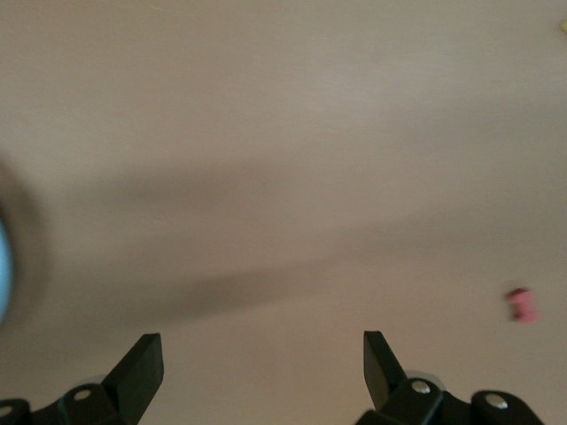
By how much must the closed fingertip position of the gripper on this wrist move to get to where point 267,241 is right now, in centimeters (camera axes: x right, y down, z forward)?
(-0.4, -3.7, 11.8)

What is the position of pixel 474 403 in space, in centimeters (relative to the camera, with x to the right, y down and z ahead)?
(5.4, 5.4, 9.6)

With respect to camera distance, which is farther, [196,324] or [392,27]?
[196,324]

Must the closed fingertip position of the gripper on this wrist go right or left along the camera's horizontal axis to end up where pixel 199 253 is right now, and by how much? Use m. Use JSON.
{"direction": "left", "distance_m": 0.059}

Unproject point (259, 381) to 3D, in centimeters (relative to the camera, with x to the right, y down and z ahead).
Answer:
(-2.4, 15.2, 30.9)

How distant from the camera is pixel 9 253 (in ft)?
0.83

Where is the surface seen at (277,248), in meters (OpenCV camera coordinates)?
(-0.006, 0.028, 0.283)

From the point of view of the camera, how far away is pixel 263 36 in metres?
0.25

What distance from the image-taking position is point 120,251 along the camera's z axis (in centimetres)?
27.3

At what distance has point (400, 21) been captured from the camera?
10.00 inches

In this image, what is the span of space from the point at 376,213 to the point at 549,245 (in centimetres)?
16.6

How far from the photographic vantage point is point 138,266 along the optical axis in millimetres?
277

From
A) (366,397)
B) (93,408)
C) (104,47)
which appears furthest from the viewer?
(366,397)

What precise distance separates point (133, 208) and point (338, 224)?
0.16 metres

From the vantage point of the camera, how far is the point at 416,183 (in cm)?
28.2

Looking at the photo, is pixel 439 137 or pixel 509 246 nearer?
pixel 439 137

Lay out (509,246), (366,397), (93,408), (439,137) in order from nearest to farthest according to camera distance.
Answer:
(93,408) < (439,137) < (509,246) < (366,397)

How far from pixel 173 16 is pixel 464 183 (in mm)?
260

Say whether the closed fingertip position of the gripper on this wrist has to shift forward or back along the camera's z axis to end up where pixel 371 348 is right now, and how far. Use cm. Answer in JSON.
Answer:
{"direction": "back", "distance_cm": 3.2}

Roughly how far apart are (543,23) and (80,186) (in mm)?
378

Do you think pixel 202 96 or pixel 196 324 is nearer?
pixel 202 96

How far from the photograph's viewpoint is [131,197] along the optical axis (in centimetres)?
26.4

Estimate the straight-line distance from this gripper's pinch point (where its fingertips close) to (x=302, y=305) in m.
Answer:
0.14

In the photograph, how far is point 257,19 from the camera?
0.804ft

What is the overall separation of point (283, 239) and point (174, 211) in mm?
89

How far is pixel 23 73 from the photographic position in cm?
24.0

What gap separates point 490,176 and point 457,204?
36 mm
